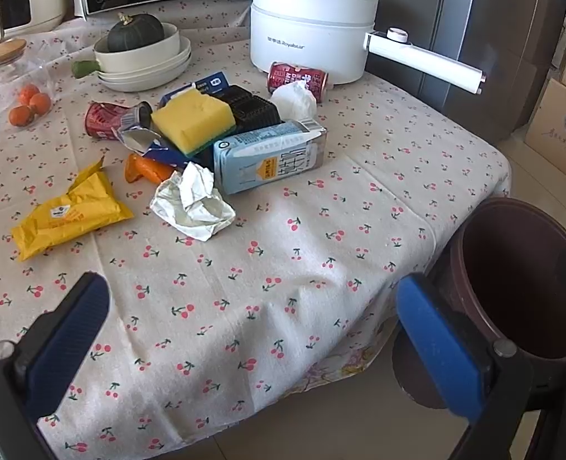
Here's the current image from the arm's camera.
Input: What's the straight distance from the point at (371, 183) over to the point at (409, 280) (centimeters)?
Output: 28.0
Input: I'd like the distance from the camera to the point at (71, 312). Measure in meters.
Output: 0.082
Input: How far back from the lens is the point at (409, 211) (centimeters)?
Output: 34.9
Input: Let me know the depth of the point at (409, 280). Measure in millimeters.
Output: 112
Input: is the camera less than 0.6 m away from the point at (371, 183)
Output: Yes.
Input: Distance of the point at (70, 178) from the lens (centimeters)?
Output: 34.6
